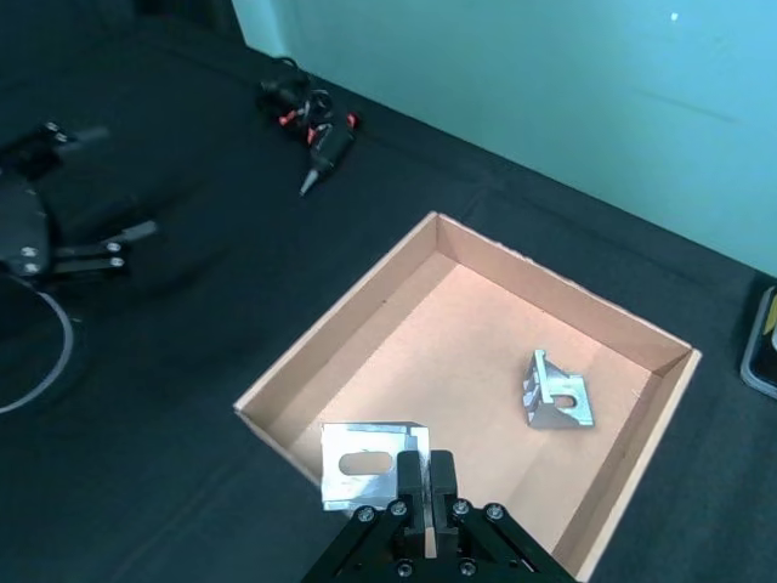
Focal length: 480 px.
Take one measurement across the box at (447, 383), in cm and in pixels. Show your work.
Physical size ≈ 20.2 cm
Edge pixels: (320, 318), (638, 482)
Size in the image = √((638 - 320)² + (482 - 318)²) = 358 px
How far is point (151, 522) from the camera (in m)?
0.28
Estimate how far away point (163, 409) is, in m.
0.32
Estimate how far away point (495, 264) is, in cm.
35.5
